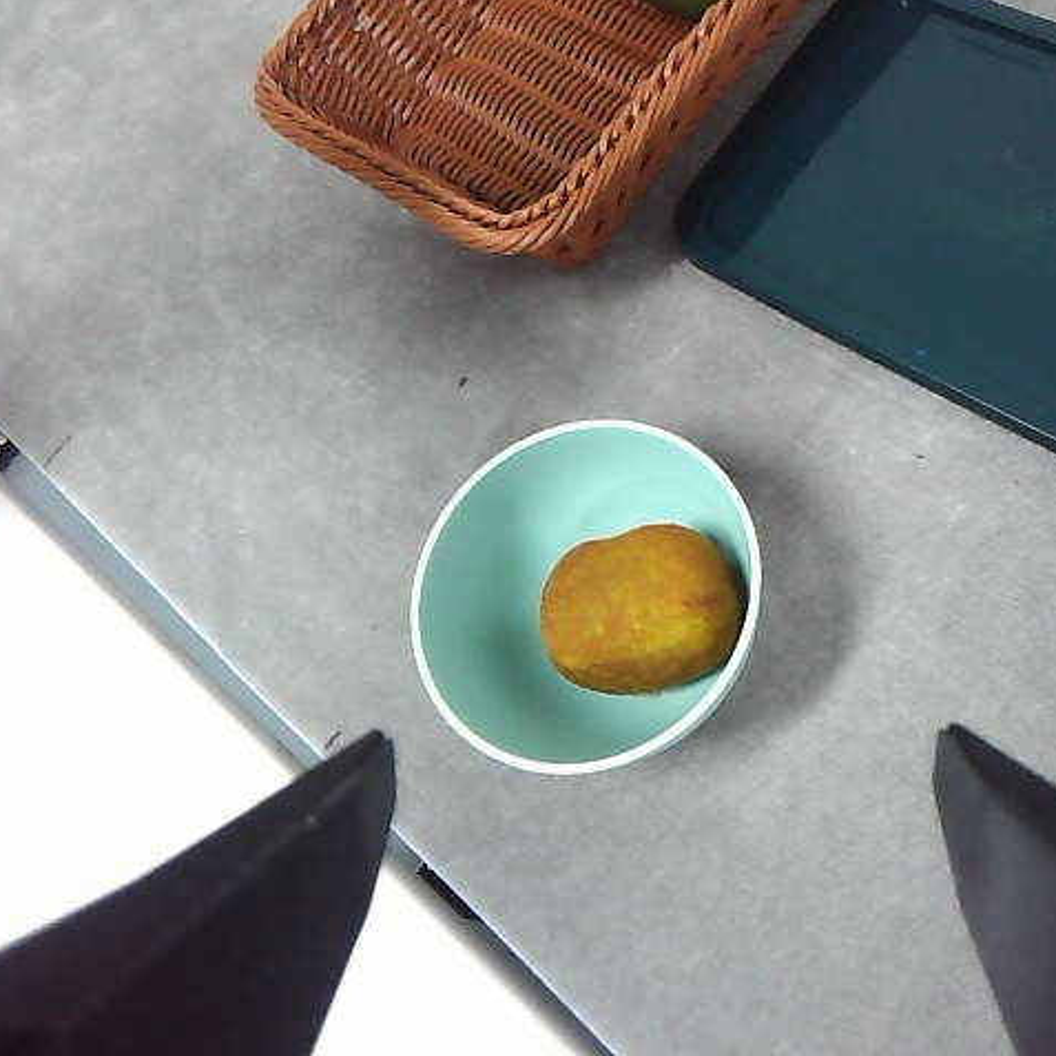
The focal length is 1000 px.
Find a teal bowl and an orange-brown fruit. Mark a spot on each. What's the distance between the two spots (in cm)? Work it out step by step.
Teal bowl: at (581, 481), depth ≈ 37.1 cm
Orange-brown fruit: at (638, 614), depth ≈ 32.5 cm
Offset across the image ≈ 5.1 cm
Depth offset = 37.1 - 32.5 = 4.6 cm
Total distance = sqrt(offset across the image^2 + depth offset^2) = sqrt(5.1^2 + 4.6^2) = 6.9 cm
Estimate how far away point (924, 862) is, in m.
0.319
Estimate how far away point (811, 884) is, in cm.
32.6
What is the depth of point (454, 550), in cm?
35.0
